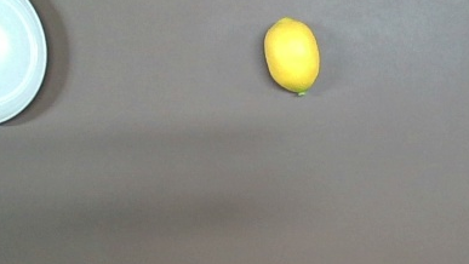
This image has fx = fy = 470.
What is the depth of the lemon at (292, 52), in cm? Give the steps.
Actual size ≈ 8.5 cm
Edges: (292, 18), (292, 92)
Size in pixels = 92 - 18 = 74 px
Depth = focal length * actual size / size in pixels = 470 * 8.5 / 74 = 54.0 cm
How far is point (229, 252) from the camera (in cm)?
64.7
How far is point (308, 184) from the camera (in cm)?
62.6
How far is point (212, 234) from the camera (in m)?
0.641
